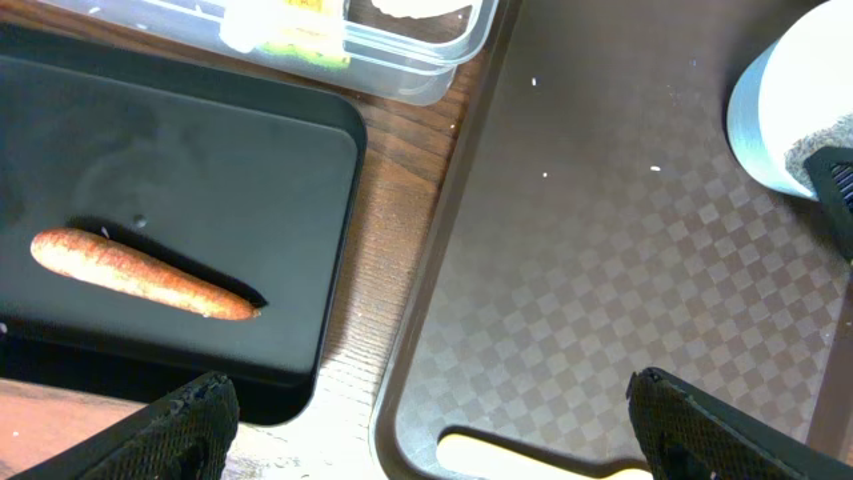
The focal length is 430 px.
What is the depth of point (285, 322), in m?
0.275
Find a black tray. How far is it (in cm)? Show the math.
Location: (217, 152)
Edge pixels: (117, 397), (187, 64)
Apparent span = √((187 - 117)² + (397 - 64)²) = 340 px
Real span ≈ 20.4 cm
Distance = focal length · real span / apparent span = 430 · 20.4 / 340 = 25.8 cm
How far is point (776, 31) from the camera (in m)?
0.296
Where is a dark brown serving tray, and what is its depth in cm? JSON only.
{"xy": [620, 260], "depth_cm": 28.7}
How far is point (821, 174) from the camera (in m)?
0.240
